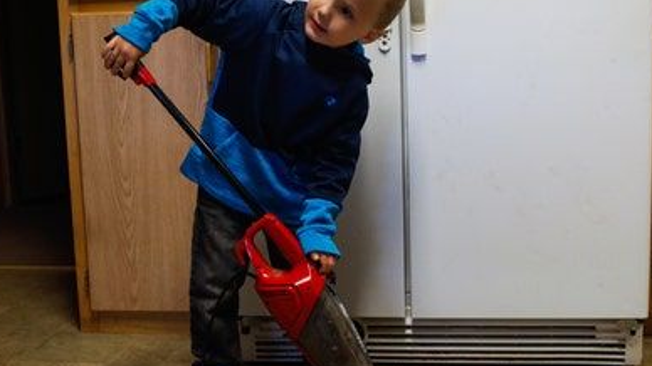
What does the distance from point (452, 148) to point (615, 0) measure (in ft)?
1.47

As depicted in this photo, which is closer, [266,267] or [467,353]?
[266,267]

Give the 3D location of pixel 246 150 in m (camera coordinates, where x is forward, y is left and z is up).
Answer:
(1.85, 0.15, 0.06)

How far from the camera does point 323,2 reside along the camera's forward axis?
5.70ft

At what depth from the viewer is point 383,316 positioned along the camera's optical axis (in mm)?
2107

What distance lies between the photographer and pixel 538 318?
207 cm

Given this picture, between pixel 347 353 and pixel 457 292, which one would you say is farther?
pixel 457 292

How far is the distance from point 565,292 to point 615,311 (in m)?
0.11

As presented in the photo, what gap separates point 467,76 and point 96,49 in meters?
0.91

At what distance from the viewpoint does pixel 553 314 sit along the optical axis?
6.77ft

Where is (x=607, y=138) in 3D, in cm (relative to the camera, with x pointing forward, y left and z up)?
(201, -59, 9)

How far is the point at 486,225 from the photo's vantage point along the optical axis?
2062mm

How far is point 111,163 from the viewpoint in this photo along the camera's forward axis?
2.39 metres

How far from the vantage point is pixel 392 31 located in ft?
6.62

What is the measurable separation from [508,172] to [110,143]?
0.97 meters

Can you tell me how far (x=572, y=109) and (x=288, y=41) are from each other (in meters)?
0.63

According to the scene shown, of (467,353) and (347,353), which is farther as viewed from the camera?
(467,353)

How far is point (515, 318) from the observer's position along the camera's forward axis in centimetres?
208

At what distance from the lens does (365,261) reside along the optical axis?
2091 millimetres

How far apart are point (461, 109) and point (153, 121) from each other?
0.76m

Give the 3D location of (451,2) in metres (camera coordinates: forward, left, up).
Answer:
(2.01, -0.26, 0.37)
